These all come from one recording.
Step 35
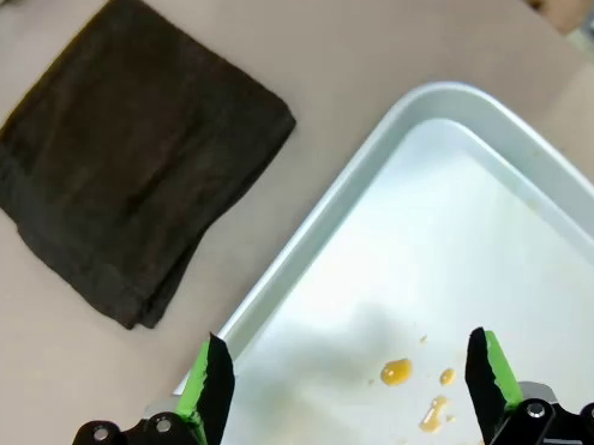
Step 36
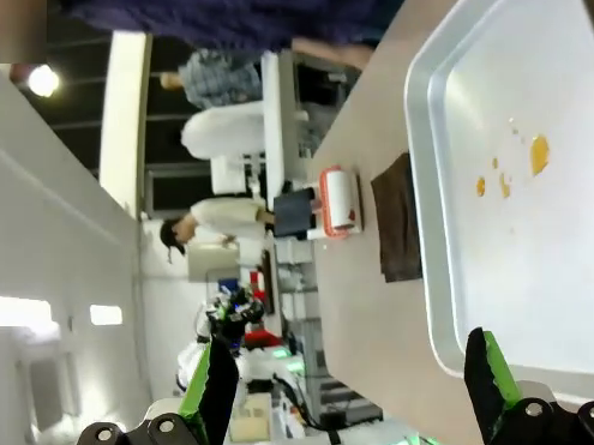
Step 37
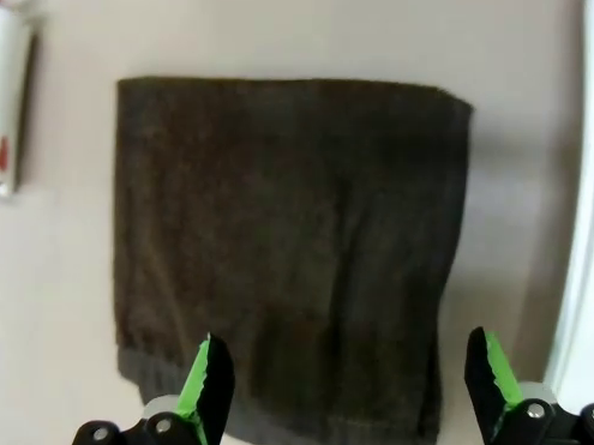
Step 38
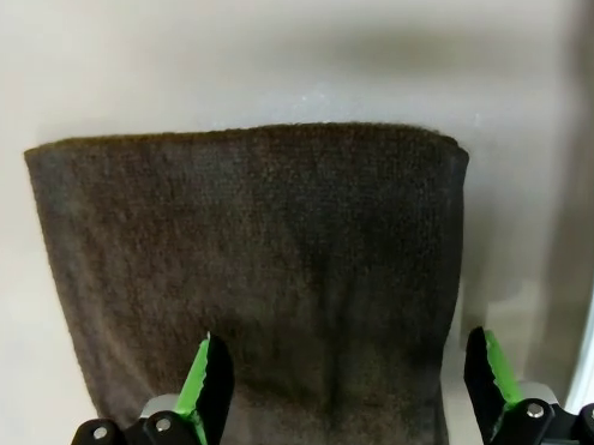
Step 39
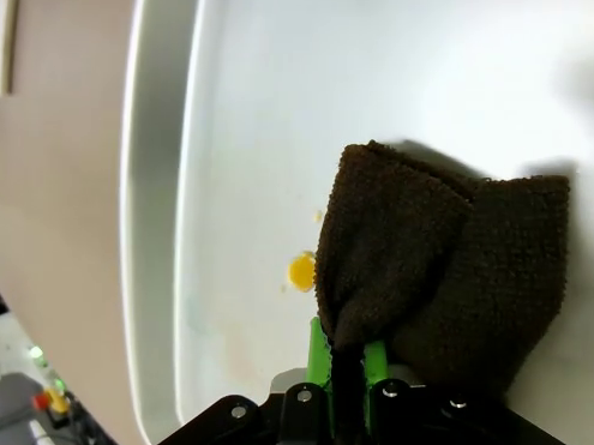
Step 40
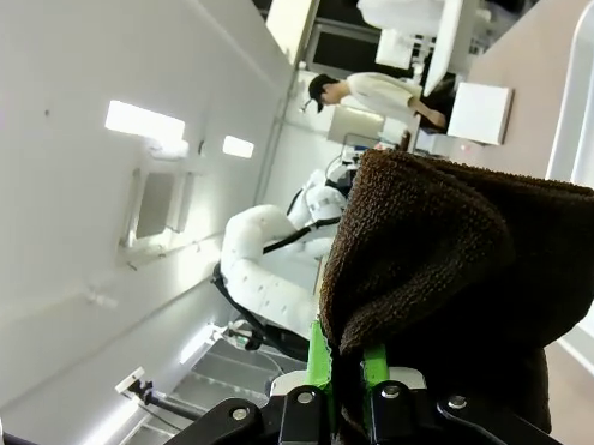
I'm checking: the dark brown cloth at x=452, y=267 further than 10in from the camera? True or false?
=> False.
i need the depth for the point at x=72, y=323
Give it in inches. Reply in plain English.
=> 99.0in or so.
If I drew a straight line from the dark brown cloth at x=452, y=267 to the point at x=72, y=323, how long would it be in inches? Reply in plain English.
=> About 113.8in.
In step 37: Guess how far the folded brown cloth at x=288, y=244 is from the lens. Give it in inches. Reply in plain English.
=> It's about 7.2in away.
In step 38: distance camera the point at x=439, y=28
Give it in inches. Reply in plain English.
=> 4.8in from the camera.
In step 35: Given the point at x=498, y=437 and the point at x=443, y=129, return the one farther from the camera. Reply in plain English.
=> The point at x=443, y=129 sits farther back.
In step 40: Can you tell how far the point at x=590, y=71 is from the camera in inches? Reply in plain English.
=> I'd say 15.7in.
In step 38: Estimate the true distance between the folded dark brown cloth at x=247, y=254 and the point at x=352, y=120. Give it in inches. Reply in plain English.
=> ~2.2in
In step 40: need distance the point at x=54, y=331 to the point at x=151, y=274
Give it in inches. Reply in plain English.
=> 49.1in
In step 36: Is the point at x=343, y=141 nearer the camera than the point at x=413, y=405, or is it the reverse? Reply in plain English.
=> I'd say the point at x=413, y=405.
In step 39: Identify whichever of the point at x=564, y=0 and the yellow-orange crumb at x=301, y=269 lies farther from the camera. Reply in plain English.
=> Probably the yellow-orange crumb at x=301, y=269.
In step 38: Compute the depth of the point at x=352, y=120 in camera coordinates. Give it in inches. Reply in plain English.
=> The camera is 5.4in from the point at x=352, y=120.
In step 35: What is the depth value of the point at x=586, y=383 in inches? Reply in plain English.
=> It's roughly 9.8in from the lens.
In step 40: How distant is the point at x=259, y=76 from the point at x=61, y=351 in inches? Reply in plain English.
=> About 140.5in, straight-line.
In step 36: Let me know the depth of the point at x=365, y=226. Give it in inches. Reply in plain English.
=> Looks like 31.1in.
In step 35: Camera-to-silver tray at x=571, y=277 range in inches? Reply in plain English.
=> Looks like 10.2in.
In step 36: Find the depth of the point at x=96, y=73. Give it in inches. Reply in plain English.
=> Looks like 197.4in.
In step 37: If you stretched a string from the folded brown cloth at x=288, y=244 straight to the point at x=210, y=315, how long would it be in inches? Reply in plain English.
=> Close to 2.0in.
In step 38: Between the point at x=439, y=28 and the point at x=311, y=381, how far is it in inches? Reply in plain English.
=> My estimate is 5.2in.
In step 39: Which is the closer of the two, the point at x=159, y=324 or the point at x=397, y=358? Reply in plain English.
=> The point at x=397, y=358 is nearer the lens.
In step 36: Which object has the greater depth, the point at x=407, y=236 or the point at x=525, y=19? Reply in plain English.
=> The point at x=407, y=236 lies farther out.
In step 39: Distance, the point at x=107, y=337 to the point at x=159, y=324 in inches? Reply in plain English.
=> It's about 4.7in.
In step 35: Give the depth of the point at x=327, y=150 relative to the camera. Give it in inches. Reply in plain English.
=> About 10.4in from the camera.
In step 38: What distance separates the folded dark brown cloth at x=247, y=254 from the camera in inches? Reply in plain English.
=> I'd estimate 5.9in.
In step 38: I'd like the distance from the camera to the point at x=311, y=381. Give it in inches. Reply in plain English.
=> Roughly 6.2in.
